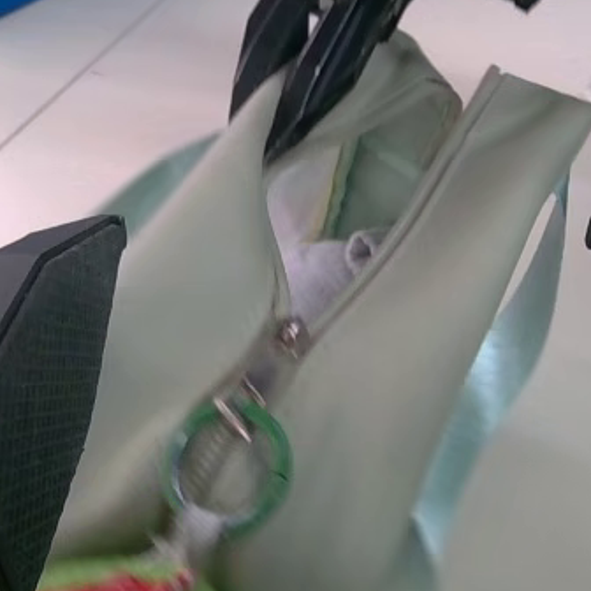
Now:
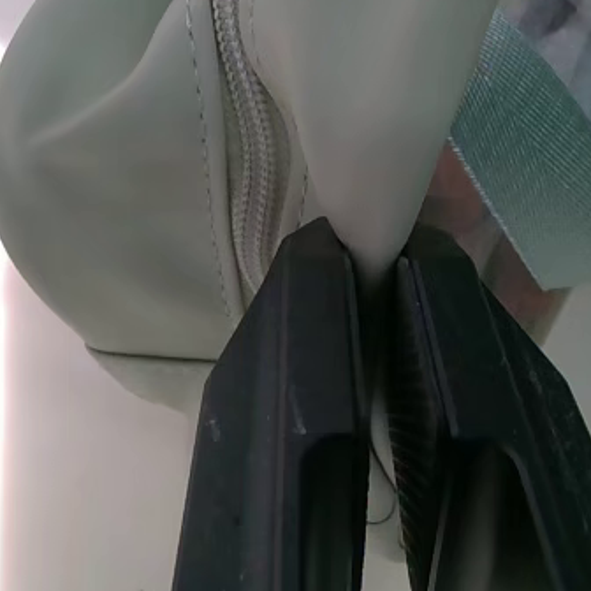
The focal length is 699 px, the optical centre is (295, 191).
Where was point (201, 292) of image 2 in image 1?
out of view
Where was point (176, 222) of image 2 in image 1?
out of view
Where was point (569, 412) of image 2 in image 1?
on the gripper
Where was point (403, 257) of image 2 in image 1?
on the gripper
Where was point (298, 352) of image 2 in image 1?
on the gripper
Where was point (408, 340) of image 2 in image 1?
on the gripper
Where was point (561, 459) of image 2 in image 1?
on the gripper
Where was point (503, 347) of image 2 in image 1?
on the gripper
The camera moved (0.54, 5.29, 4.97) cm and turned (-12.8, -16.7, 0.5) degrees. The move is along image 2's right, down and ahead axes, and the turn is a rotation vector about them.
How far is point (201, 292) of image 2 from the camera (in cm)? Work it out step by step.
Match in image 1: out of view, so can't triangulate
Depth by eye ≈ 12.1 cm
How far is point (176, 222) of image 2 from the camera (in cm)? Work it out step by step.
Match in image 1: out of view, so can't triangulate
Depth by eye ≈ 11.1 cm
